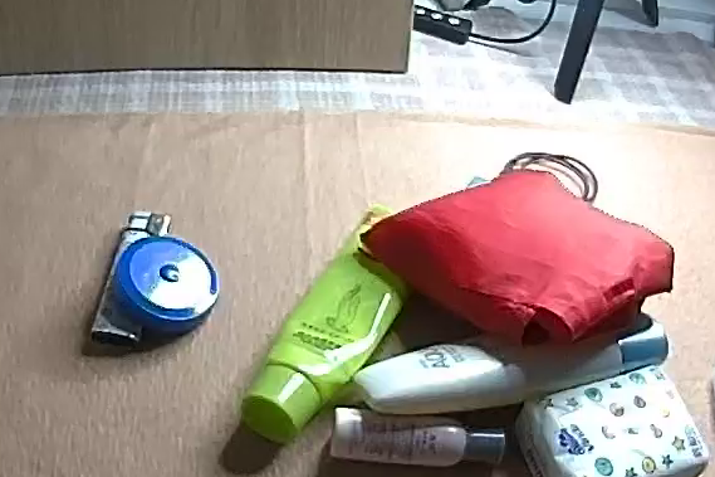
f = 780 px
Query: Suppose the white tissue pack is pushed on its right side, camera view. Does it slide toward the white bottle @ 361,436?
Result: Yes.
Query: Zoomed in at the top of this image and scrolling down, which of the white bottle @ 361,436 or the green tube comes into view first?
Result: The green tube.
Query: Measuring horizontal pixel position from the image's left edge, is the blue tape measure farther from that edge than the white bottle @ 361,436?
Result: No.
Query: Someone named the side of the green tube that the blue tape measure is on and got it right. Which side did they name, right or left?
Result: Left.
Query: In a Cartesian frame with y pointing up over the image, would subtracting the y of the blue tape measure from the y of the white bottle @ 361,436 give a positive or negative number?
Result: Negative.
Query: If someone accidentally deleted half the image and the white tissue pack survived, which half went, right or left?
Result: Left.
